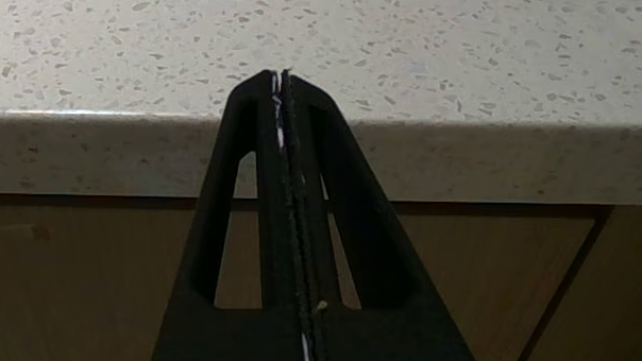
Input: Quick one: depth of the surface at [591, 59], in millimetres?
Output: I'd say 225 millimetres.
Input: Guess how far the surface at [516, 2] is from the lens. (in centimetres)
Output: I'd say 24.6 centimetres.
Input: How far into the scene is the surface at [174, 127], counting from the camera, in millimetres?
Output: Around 191 millimetres.
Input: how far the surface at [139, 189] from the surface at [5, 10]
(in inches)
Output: Somewhere around 3.3 inches.
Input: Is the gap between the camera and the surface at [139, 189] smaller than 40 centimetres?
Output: yes
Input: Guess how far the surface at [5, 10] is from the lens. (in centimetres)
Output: 22.2 centimetres from the camera.
